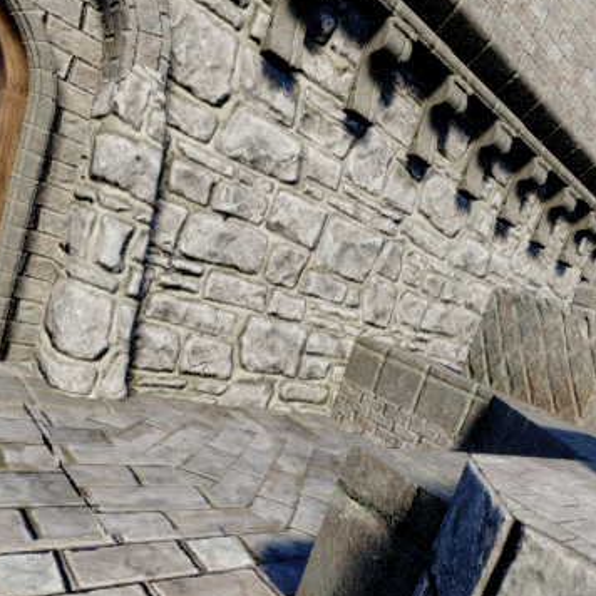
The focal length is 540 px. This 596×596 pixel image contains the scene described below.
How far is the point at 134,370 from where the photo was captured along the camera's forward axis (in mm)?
4825

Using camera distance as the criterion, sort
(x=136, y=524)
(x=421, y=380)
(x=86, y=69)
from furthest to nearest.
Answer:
(x=421, y=380)
(x=86, y=69)
(x=136, y=524)

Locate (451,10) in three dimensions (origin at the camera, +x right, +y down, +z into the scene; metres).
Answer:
(1.49, -2.67, 5.59)

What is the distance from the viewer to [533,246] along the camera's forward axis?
8159mm

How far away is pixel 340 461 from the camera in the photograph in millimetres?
4812

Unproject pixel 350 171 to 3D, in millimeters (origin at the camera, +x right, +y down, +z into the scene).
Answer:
(560, -1241, 5776)

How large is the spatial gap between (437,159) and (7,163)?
4376mm

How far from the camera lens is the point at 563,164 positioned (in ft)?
25.1

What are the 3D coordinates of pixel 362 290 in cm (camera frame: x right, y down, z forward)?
(76, -5, 625)

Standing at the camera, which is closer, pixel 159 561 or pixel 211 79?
pixel 159 561

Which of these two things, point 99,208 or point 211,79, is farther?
point 211,79

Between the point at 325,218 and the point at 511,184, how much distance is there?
3.12 meters

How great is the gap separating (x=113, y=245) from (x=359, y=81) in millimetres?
2842

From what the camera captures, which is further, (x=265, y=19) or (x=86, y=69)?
(x=265, y=19)

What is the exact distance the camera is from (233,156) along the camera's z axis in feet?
16.3

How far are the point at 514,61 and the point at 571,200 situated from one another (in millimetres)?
2558

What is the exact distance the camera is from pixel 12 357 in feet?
15.0

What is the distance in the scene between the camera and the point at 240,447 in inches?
169

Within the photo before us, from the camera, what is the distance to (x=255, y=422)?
5.15 metres

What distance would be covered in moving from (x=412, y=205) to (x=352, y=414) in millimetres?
2530

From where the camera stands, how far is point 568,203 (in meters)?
7.82

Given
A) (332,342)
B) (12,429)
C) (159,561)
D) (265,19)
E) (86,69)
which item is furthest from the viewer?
(332,342)

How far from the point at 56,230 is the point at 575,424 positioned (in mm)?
4682
